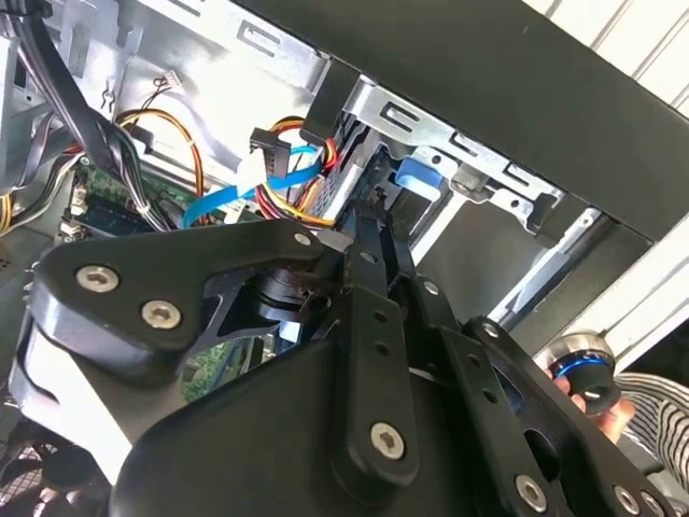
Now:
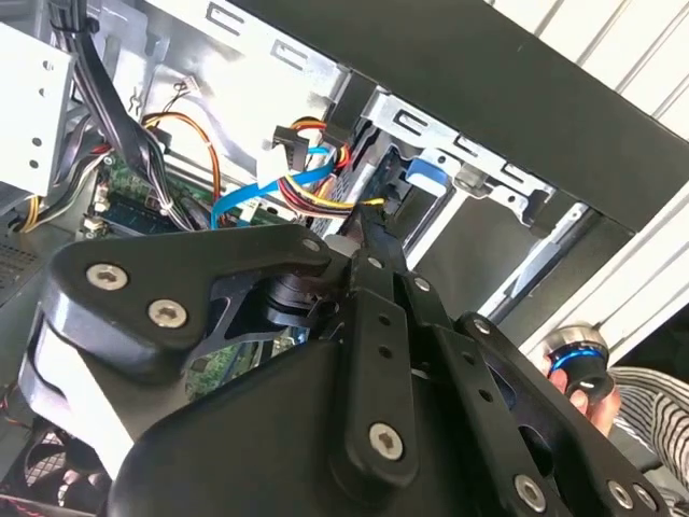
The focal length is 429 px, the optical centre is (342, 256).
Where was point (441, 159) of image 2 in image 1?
[436, 159]
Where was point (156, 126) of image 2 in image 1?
[135, 124]
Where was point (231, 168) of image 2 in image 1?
[217, 169]
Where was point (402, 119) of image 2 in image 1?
[390, 112]
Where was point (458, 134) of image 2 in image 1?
[454, 130]
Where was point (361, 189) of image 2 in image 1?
[347, 191]
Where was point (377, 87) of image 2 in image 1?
[361, 77]
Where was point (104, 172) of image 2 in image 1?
[81, 173]
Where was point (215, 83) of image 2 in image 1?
[199, 79]
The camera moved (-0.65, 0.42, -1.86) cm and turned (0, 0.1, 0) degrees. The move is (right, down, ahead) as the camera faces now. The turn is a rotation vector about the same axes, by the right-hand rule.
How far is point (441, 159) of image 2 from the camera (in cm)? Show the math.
In image 1: (436, 159)
Lens distortion: small
Corrected for the turn = (436, 159) rotated by (0, -0.1, 0) degrees = (435, 159)
Shift in x = 435 - 441 = -6 px, too small to triangulate
Depth: about 16.9 cm
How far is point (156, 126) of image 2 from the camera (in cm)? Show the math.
In image 1: (135, 124)
Lens distortion: small
Corrected for the turn = (135, 124) rotated by (0, -0.1, 0) degrees = (134, 124)
Shift in x = 134 - 156 = -22 px
Pixels from centre = 134 - 342 = -208 px
Depth = (focal length * move right - pixels from centre * move ahead) / shift = (429 * (-0.65) - (-208) * (-1.86)) / (-22) = (-278.85 - 386.88) / (-22) = -665.73 / (-22) = 30.3 cm
